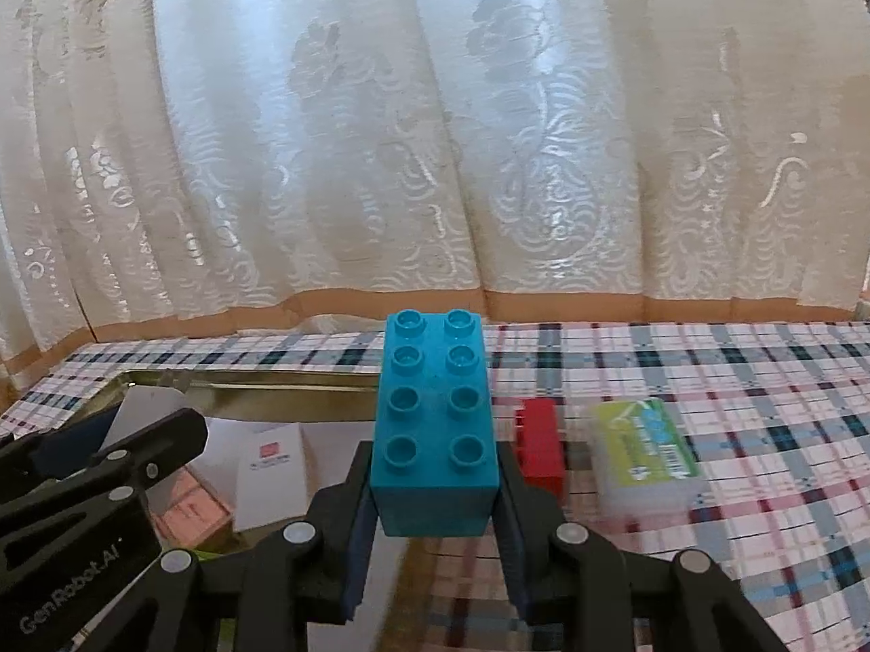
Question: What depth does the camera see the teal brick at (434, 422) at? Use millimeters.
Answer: Approximately 107 millimeters.

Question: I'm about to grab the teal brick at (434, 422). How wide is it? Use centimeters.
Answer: Approximately 3.0 centimeters.

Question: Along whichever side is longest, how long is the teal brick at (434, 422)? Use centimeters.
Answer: Approximately 7.0 centimeters.

